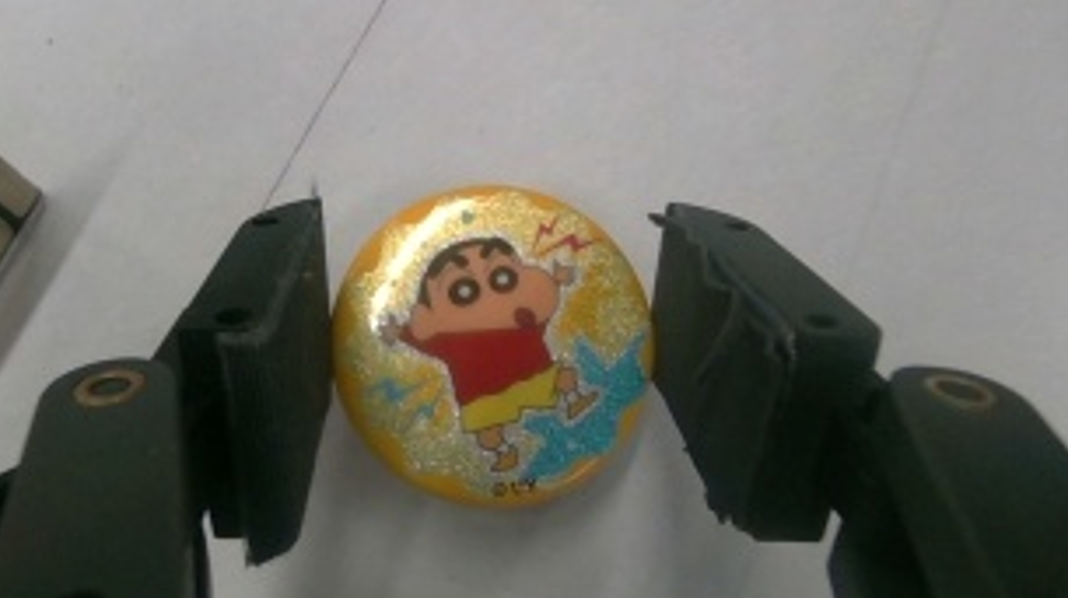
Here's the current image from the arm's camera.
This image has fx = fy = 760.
**For a two-finger grasp, how wide is the round cartoon-character badge?**
~41 millimeters

**What depth would a depth sensor at the camera report for the round cartoon-character badge?**
~95 millimeters

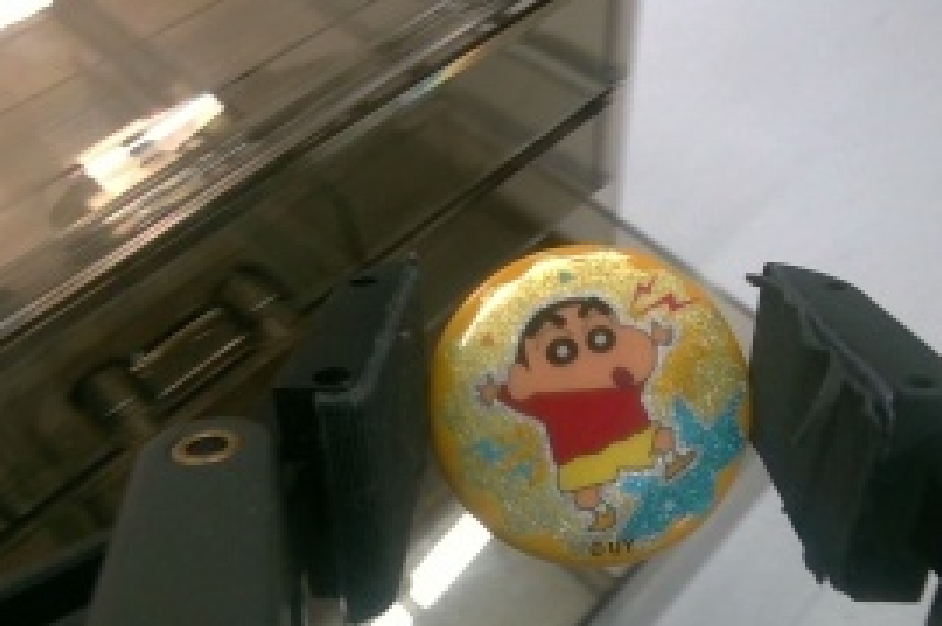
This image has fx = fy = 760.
**What depth would a depth sensor at the camera report for the round cartoon-character badge?**
~95 millimeters

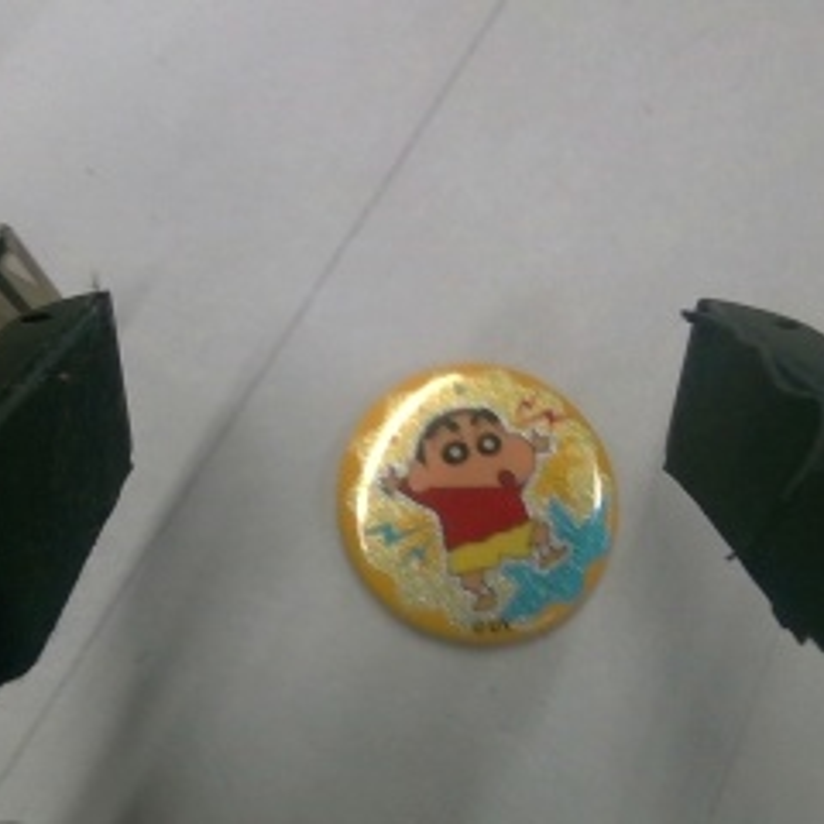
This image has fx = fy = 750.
**What depth would a depth sensor at the camera report for the round cartoon-character badge?**
~113 millimeters

